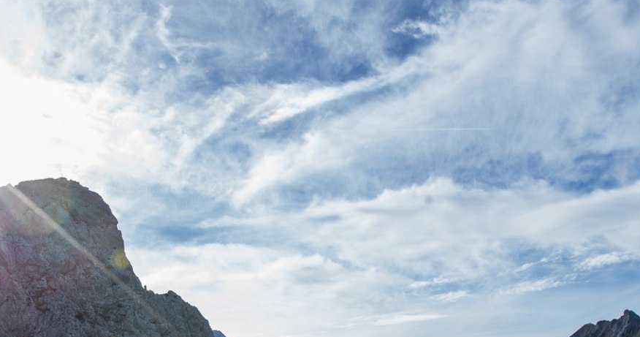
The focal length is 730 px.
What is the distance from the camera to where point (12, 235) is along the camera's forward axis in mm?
75732

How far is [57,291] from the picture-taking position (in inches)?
2897

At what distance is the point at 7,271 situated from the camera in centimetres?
7162

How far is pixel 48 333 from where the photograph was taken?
69.3 metres

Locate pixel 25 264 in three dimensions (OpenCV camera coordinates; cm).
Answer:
(-3166, 1028, 7383)

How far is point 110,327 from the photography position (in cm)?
7408

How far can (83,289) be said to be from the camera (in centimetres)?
7585

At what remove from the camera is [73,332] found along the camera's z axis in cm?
7090

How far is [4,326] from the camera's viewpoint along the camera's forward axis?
6767cm

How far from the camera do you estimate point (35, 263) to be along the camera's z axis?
7443 cm
